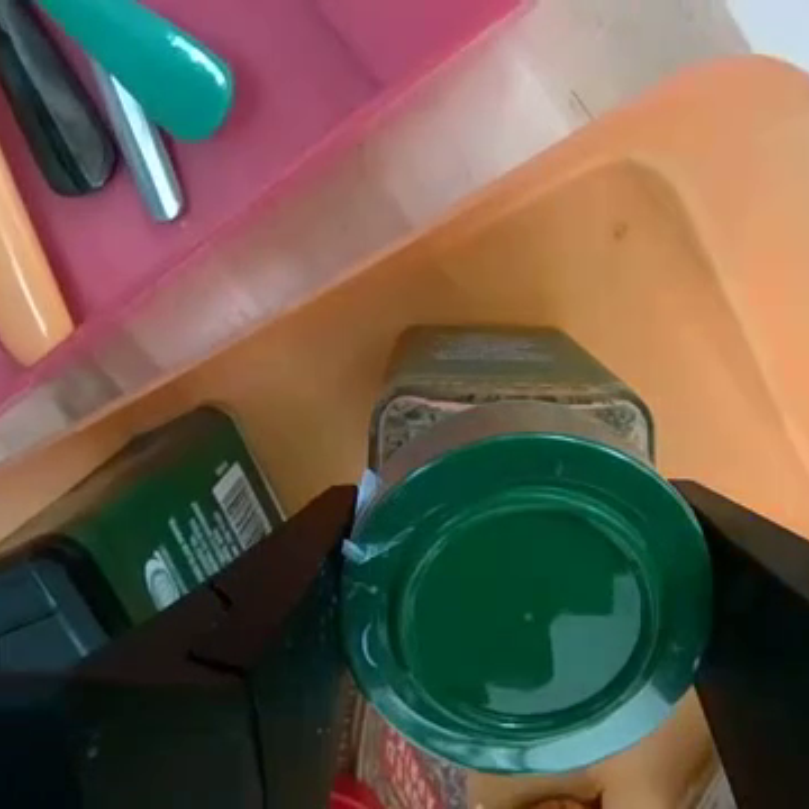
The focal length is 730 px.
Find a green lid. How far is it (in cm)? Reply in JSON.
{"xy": [529, 592], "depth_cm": 8.4}
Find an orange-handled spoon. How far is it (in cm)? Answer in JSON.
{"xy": [7, 266], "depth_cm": 17.0}
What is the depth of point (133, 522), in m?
0.13
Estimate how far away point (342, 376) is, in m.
0.19
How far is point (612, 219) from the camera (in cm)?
17.7
